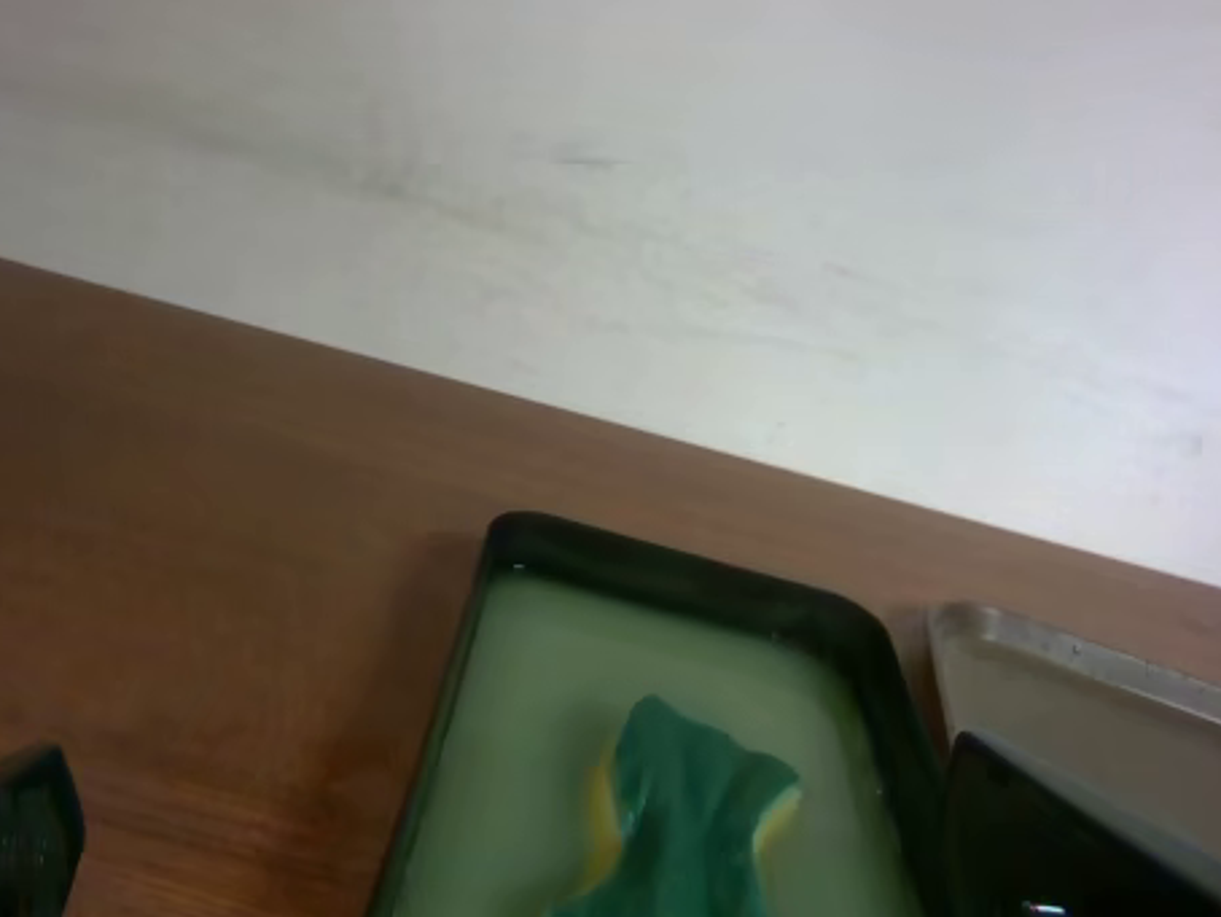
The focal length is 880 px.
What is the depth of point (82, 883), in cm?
25.1
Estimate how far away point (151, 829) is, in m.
0.27
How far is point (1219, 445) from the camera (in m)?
0.58
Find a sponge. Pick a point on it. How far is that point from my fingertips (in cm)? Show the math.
Where the fingertips would meet: pixel (507, 786), depth ≈ 9.5 cm
Sponge: pixel (689, 797), depth ≈ 29.6 cm
Forward = object depth - fingertip depth = 29.6 - 9.5 = 20.1 cm
Right of the fingertips ≈ 6.0 cm
Down from the fingertips ≈ 7.5 cm
Distance = sqrt(forward^2 + right^2 + down^2) = sqrt(20.1^2 + 6.0^2 + 7.5^2) = 22.3 cm
